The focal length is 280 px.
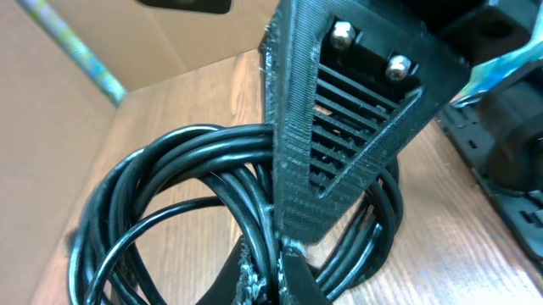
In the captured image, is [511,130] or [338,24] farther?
[511,130]

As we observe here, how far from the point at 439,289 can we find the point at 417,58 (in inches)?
12.98

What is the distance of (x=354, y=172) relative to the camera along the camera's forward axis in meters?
0.09

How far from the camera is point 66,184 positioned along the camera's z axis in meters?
0.60

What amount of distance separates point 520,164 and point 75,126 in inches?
32.28

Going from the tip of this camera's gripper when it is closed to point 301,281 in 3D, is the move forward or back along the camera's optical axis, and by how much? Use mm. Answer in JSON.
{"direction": "back", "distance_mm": 32}

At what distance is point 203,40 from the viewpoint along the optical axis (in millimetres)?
746

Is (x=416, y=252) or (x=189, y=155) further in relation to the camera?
(x=416, y=252)

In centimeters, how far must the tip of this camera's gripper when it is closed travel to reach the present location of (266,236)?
0.9

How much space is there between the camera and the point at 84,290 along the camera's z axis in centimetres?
10.2

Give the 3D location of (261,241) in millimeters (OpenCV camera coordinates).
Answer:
(-3, 29, 89)

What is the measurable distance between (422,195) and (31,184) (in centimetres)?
69.4

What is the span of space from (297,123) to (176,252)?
1.434 feet

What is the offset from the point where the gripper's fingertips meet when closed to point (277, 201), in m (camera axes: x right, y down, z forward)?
(0.003, -0.019, -0.009)

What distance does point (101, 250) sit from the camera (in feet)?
0.34

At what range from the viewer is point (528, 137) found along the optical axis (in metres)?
0.24

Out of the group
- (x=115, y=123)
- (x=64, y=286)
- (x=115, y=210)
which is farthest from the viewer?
(x=115, y=123)

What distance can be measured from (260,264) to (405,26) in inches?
3.34

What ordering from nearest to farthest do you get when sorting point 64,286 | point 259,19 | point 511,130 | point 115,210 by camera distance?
point 115,210, point 511,130, point 64,286, point 259,19

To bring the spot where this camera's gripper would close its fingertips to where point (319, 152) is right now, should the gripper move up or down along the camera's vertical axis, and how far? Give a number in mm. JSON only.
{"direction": "up", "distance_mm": 34}

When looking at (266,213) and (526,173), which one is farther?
(526,173)

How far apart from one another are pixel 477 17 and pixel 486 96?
0.865ft

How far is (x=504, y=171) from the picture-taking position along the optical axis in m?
0.30

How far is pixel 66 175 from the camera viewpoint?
1.981 ft

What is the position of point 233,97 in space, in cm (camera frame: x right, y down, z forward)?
(-9.4, -13.3, 66.6)

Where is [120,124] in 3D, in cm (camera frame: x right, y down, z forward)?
(-41.5, -7.9, 75.0)

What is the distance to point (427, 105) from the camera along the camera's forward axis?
87 millimetres
